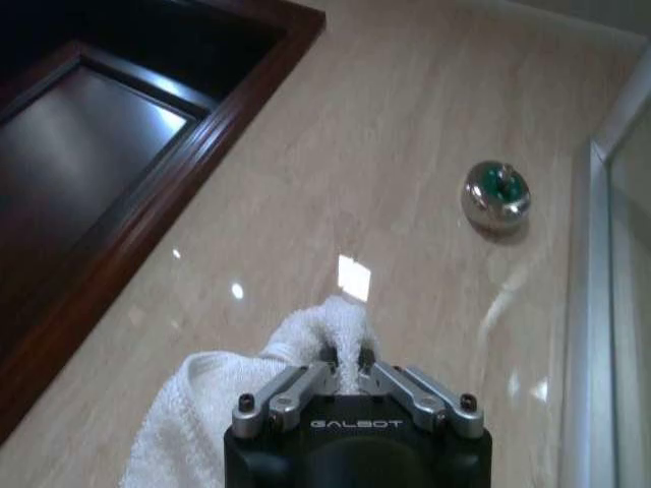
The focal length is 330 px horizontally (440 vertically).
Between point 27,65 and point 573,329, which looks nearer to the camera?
point 573,329

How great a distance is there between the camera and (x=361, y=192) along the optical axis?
0.492m

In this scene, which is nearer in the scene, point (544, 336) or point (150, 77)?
point (544, 336)

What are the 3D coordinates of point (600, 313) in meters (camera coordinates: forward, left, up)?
(0.359, -0.302, -0.052)

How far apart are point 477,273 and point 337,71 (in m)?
0.401

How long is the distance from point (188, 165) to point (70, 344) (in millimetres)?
231

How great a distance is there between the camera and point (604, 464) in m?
0.289

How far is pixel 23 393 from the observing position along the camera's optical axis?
33.7 centimetres

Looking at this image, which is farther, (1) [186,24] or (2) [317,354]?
(1) [186,24]

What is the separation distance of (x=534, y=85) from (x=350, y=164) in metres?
0.396

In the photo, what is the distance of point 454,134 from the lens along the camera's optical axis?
55.5 cm

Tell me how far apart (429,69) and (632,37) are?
43.2cm

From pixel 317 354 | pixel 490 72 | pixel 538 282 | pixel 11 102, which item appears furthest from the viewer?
pixel 11 102

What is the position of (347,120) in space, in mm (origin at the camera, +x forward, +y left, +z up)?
(572, -34, 170)

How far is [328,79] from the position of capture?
0.628 meters

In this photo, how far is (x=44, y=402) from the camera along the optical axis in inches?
13.55

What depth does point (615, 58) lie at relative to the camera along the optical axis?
2.169 feet

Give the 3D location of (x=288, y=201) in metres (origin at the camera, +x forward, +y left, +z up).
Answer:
(0.483, 0.058, 0.054)

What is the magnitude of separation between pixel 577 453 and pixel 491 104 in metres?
0.454

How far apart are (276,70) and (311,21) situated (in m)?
0.147

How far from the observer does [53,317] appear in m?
0.374

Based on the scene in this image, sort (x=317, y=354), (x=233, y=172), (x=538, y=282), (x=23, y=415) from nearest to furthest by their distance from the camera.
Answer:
(x=317, y=354) → (x=23, y=415) → (x=538, y=282) → (x=233, y=172)

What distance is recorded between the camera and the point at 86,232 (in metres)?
0.563
